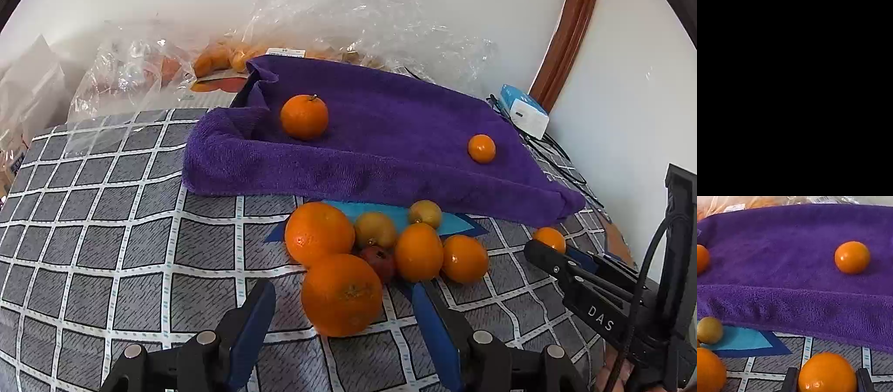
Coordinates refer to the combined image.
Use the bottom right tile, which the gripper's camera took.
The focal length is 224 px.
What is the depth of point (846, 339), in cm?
15.9
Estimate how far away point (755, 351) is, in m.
0.163
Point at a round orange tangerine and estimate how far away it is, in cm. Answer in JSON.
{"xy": [827, 388], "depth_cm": 9.8}
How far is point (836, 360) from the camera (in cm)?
10.8
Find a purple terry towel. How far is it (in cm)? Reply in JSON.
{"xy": [809, 274], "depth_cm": 22.1}
